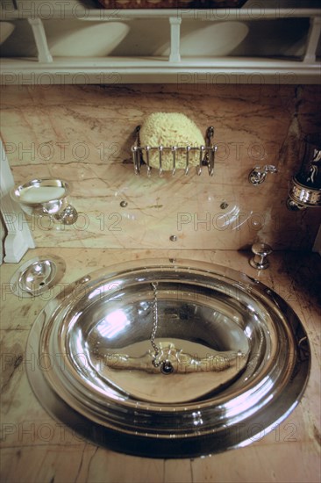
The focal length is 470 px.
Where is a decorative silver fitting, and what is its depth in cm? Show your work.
Position in the image: (260, 173)
Edges: (248, 180), (274, 166)
Size in the image = √((274 − 248)² + (180 − 166)²) = 30 px
Real size ≈ 5.9 cm
Depth = focal length × real size / size in the image = 470 × 5.9 / 30 = 92.4 cm
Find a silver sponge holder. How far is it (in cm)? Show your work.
Position in the image: (174, 149)
Edges: (132, 155), (214, 154)
Size in the image = √((214 − 132)² + (155 − 154)²) = 82 px
Real size ≈ 15.1 cm
Depth = focal length × real size / size in the image = 470 × 15.1 / 82 = 86.5 cm
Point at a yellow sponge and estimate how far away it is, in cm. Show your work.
Position in the image: (169, 138)
Edges: (141, 126), (198, 151)
Size in the image = √((198 − 141)² + (151 − 126)²) = 62 px
Real size ≈ 11.0 cm
Depth = focal length × real size / size in the image = 470 × 11.0 / 62 = 83.4 cm
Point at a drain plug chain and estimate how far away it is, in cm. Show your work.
Position in the image: (156, 349)
Edges: (152, 282), (163, 373)
Size in the image = √((163 − 152)² + (373 − 282)²) = 92 px
Real size ≈ 17.3 cm
Depth = focal length × real size / size in the image = 470 × 17.3 / 92 = 88.4 cm
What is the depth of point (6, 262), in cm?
104.0
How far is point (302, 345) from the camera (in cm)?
84.6
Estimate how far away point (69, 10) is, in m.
0.732
